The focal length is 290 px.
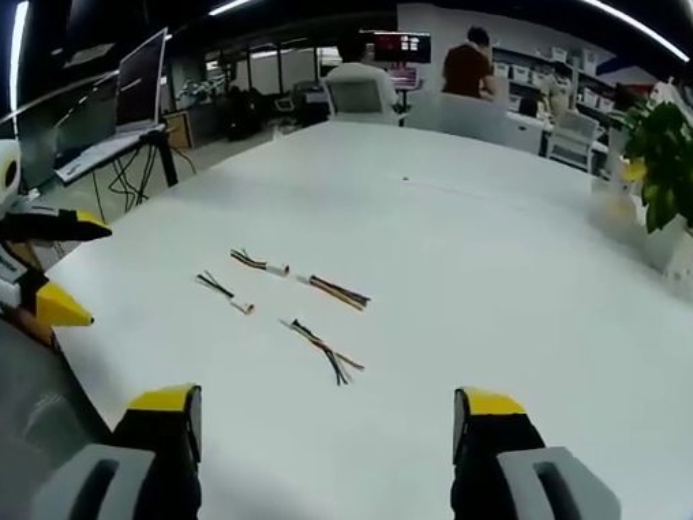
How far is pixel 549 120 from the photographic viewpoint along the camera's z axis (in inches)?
142.69

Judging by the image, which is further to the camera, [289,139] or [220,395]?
[289,139]

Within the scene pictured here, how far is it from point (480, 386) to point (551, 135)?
2.88 meters

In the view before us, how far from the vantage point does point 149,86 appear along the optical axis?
0.47 m

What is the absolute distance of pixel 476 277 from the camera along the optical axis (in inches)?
12.48

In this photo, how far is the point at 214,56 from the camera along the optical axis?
439.5cm

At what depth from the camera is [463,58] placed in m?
1.84

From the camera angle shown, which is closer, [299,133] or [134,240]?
[134,240]

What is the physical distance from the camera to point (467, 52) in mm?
1806

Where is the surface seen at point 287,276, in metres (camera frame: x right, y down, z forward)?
(-0.067, 0.018, 0.321)

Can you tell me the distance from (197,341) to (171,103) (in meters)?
6.24

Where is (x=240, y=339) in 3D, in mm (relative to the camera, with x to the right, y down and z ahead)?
(-97, 73, 247)

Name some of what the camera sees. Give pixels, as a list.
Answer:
- plant (690, 186)

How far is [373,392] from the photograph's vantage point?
20.7 centimetres

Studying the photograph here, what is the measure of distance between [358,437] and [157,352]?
0.20 meters

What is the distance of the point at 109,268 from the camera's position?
333mm

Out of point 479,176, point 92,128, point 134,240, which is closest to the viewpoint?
point 134,240

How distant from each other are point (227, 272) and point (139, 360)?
151 mm
